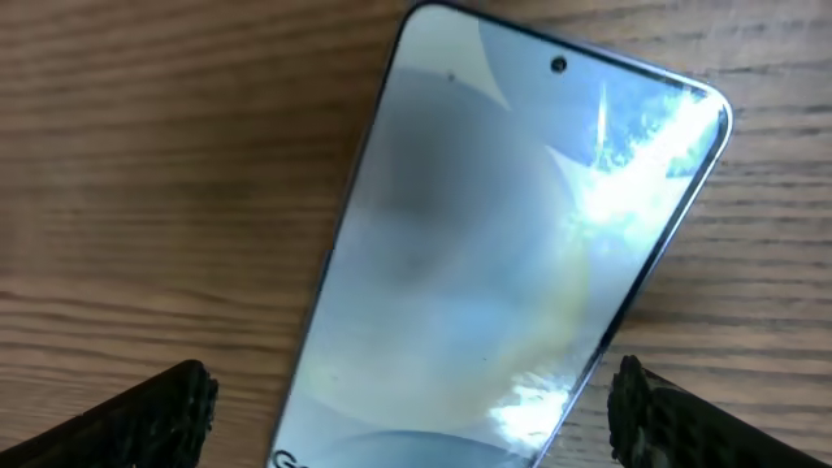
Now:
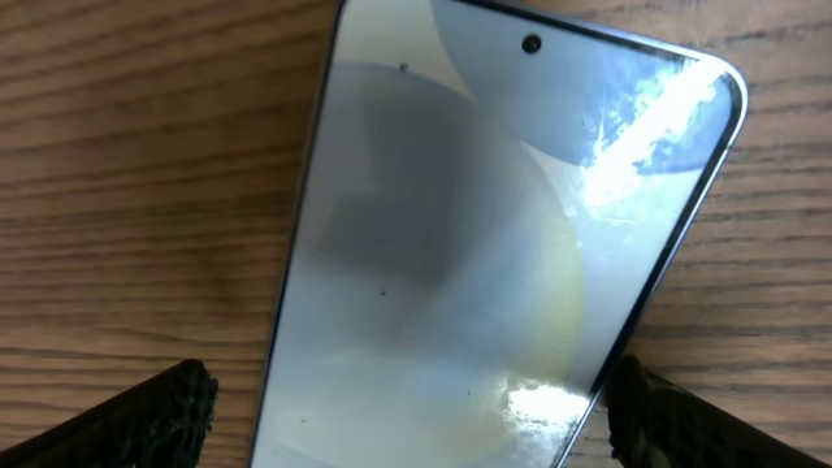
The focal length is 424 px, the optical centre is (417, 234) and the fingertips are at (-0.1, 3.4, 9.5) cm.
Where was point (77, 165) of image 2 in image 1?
[155, 142]
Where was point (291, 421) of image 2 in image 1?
[323, 377]
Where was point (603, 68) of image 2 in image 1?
[616, 88]
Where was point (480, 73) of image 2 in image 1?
[514, 86]
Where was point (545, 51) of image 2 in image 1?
[569, 71]
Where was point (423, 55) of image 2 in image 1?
[469, 68]
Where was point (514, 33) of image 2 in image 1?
[545, 55]
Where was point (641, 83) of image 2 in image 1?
[647, 103]
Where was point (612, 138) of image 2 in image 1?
[620, 146]
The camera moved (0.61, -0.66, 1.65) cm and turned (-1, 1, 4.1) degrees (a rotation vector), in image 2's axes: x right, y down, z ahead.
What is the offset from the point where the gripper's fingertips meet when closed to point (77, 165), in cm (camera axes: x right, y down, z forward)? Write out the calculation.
Match in image 1: (155, 142)
Lens distortion: small
Corrected for the turn = (155, 142) rotated by (1, -1, -4.1) degrees = (137, 153)
Shift in x = 137 − 77 = 60 px
Pixels from centre = 137 − 417 = -280 px
Depth = (focal length × move right − pixels from centre × move ahead) / shift = (424 × 0.61 − (-280) × 1.65) / 60 = (258.64 − (-462)) / 60 = 720.64 / 60 = 12.0 cm
Right of the camera ≈ -9.8 cm
Down from the camera ≈ -2.0 cm
Offset = (right, down, depth) − fingertips = (-9.8, -2.0, 12.0) − (-0.1, 3.4, 9.5) = (-9.7, -5.4, 2.5) cm
Between the fingers? no
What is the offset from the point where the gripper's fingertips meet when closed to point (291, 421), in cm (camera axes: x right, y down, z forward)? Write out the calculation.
Match in image 1: (323, 377)
Lens distortion: small
Corrected for the turn = (323, 377) rotated by (1, -1, -4.1) degrees = (326, 376)
Shift in y = 376 − 421 = -45 px
Pixels from centre = 376 − 234 = 142 px
Depth = (focal length × move down − pixels from centre × move ahead) / shift = (424 × (-0.66) − 142 × 1.65) / (-45) = (-279.84 − 234.3) / (-45) = -514.14 / (-45) = 11.4 cm
Right of the camera = (x − centre x) × depth / focal length = (291 − 417) × 11.4 / 424 = -3.4 cm
Down from the camera = (y − centre y) × depth / focal length = (421 − 234) × 11.4 / 424 = 5.0 cm
Offset = (right, down, depth) − fingertips = (-3.4, 5.0, 11.4) − (-0.1, 3.4, 9.5) = (-3.3, 1.6, 1.9) cm
Between the fingers? no
